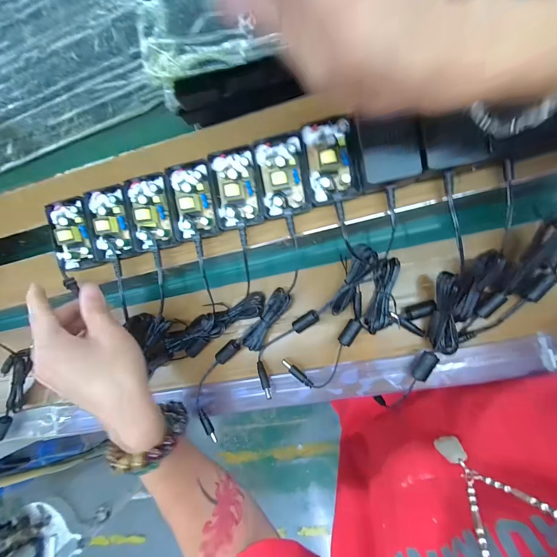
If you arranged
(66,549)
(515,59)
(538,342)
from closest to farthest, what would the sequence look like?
(515,59)
(538,342)
(66,549)

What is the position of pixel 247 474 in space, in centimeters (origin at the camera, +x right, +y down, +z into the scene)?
(-11.5, 73.4, 101.3)

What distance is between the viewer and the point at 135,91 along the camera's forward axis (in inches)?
14.02

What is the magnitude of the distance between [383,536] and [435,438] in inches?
3.85

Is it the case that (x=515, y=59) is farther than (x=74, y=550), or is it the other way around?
(x=74, y=550)

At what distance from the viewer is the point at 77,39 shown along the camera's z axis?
37.1 cm

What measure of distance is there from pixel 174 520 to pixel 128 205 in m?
0.292

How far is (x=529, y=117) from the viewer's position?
5.71 inches

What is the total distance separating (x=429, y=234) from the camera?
12.63 inches

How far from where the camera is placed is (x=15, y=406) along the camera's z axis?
1.078ft

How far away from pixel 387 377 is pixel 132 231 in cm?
29.2

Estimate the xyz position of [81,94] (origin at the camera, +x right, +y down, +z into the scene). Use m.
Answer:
(-0.271, -0.253, 0.371)

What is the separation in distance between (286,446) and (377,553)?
0.899 m

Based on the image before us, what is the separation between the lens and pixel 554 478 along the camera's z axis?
0.591 ft

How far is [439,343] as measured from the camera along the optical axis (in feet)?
0.820

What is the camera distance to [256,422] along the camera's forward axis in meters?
1.016

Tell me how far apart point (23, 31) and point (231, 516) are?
0.681m

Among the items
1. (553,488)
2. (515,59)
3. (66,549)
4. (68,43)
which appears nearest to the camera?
(515,59)

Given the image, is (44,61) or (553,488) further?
(44,61)

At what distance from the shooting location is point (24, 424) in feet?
1.104

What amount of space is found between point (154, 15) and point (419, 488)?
48.9 cm

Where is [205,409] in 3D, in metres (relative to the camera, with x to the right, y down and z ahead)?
(-0.081, 0.146, 0.301)

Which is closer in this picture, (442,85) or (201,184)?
(442,85)
